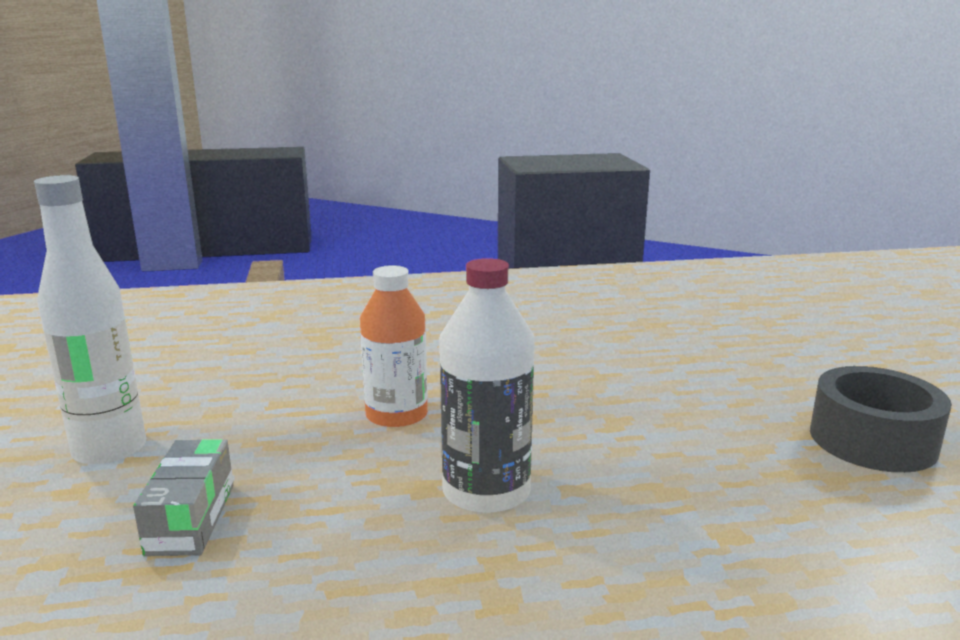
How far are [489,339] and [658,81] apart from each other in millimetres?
3120

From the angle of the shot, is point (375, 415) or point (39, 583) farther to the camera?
point (375, 415)

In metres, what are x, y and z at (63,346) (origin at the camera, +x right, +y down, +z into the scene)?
(-0.325, 0.021, 0.619)

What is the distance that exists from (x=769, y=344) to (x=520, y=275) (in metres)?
0.362

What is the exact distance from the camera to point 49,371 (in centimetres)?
82.4

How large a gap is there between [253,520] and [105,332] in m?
0.193

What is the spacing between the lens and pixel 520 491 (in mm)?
602

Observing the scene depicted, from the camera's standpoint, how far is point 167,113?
9.866 ft

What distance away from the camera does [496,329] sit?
0.552 metres

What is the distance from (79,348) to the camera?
62.0cm

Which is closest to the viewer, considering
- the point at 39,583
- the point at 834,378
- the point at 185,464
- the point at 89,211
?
the point at 39,583

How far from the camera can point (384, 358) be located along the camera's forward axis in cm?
69.1

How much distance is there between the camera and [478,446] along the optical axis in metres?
0.575

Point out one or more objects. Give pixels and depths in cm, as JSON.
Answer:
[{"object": "box", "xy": [184, 498], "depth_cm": 53.8}]

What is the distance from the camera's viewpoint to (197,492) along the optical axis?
0.545 metres

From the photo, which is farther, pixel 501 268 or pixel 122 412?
pixel 122 412

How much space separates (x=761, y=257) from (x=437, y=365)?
1.989ft

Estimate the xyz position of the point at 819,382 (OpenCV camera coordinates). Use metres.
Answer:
(0.296, 0.054, 0.692)
